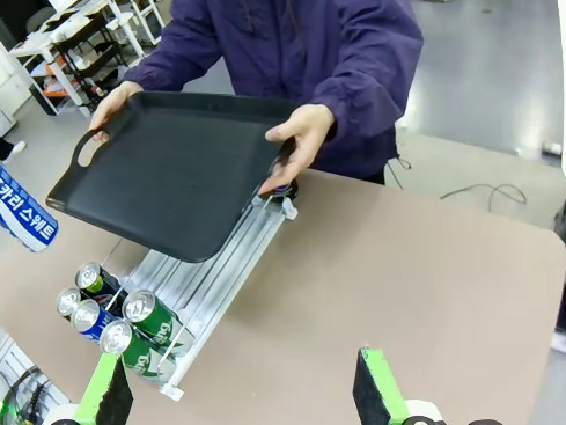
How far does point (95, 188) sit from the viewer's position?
2.177ft

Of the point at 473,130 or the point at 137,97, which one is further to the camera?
the point at 473,130

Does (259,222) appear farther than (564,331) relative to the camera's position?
No

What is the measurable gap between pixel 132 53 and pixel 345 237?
317.5cm

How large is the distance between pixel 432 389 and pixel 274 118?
1.453ft

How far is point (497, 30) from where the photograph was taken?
94.61 inches

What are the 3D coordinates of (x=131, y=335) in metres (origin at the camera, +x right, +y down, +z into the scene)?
(-0.196, 0.160, 0.509)

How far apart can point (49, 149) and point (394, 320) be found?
9.940ft

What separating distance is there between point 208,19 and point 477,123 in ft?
5.363

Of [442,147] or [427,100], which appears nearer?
[442,147]

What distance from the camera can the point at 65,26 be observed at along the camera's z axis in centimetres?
246.4

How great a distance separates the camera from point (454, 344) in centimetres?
53.1

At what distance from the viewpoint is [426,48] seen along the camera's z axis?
2424mm

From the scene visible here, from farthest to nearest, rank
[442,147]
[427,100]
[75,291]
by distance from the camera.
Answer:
[427,100]
[442,147]
[75,291]

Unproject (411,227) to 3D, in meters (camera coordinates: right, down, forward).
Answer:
(0.208, 0.023, 0.663)

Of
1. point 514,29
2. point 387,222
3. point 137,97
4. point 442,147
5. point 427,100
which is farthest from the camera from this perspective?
point 514,29

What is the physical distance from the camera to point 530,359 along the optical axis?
483 mm

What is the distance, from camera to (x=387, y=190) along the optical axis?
72.1 cm

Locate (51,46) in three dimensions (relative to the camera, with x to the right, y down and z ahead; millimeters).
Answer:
(-1591, -1180, 2481)

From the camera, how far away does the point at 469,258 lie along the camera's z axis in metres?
0.602

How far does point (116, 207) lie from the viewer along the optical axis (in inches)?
24.26

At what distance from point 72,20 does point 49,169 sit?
108.5cm

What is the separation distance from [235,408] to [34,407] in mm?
568
